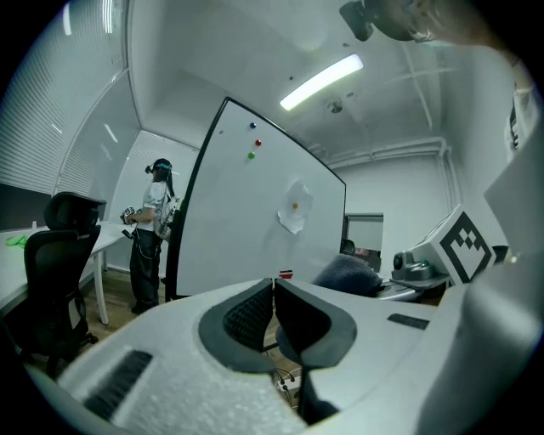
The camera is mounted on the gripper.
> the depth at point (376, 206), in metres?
1.987 metres
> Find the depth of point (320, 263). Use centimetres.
89.7 centimetres
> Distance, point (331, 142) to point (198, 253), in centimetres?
352.5 centimetres
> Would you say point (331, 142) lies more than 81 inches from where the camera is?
Yes
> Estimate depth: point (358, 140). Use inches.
89.2 inches
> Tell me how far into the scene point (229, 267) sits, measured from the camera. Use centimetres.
50.4 centimetres
